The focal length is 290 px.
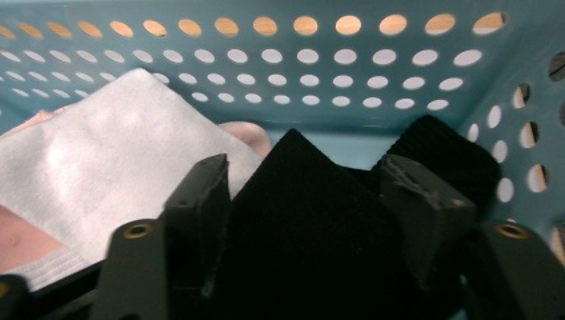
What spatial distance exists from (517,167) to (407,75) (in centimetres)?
5.2

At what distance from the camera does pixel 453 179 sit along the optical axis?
0.10 m

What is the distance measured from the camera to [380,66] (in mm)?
118

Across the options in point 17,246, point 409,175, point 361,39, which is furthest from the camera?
point 17,246

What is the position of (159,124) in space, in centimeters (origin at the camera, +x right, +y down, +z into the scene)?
(-5.6, -1.6, 13.1)

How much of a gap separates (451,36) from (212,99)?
0.367 ft

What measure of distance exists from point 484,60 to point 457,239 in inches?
2.98

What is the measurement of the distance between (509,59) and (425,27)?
0.110ft

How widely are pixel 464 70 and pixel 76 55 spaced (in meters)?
0.17

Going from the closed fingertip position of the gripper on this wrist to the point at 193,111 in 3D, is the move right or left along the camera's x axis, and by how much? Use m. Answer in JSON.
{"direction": "left", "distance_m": 0.051}

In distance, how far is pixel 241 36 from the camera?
0.370 feet

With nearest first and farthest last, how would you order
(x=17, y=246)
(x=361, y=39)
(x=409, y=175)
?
(x=409, y=175)
(x=361, y=39)
(x=17, y=246)

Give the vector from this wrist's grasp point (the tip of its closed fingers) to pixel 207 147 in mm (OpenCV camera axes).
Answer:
(-44, -12, 23)

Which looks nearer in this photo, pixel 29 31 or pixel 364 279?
pixel 364 279

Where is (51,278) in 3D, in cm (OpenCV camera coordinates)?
(-9.8, 5.0, 12.2)

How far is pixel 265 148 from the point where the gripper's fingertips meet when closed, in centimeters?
4.8

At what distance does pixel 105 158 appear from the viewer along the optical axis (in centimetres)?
12.5

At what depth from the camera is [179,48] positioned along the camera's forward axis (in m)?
0.12

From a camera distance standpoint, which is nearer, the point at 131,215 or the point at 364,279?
the point at 364,279

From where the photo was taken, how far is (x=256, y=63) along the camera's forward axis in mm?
126

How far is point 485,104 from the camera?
12.0 cm

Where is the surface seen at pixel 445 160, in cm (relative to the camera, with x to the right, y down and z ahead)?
(6.0, 0.0, 10.6)

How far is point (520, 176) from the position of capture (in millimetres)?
98

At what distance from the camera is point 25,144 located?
124 mm

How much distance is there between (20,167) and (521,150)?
19.4 cm

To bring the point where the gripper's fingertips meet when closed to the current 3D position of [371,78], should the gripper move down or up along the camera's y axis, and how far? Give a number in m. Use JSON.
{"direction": "up", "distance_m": 0.042}
